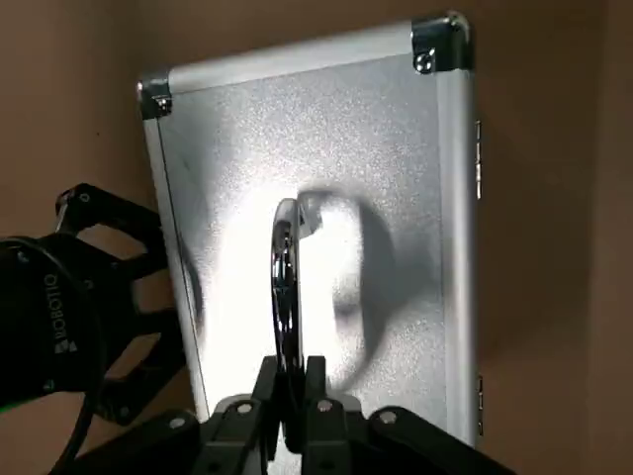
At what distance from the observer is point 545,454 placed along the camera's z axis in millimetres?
330

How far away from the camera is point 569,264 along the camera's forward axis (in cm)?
28.9

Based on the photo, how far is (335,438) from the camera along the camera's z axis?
9.1cm

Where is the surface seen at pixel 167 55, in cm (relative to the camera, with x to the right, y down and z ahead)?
(-13.9, -16.9, 35.1)

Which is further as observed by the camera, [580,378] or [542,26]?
[580,378]

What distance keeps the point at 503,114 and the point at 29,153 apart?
48.6cm

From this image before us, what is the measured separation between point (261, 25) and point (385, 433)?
325 mm

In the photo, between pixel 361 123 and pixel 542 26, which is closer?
pixel 361 123

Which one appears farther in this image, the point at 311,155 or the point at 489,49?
the point at 489,49

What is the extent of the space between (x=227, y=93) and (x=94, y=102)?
0.974ft

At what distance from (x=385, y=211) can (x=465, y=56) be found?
0.216ft

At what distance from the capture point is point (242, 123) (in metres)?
0.172

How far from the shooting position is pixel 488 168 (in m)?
0.291

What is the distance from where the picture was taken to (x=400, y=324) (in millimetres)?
175

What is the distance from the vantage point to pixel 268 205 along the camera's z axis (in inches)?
7.04

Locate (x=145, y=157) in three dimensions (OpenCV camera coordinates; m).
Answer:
(-0.173, -0.082, 0.383)

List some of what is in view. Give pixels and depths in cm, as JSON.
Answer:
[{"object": "chrome handle", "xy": [284, 286], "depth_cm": 13.5}]

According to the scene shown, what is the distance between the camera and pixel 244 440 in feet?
0.301
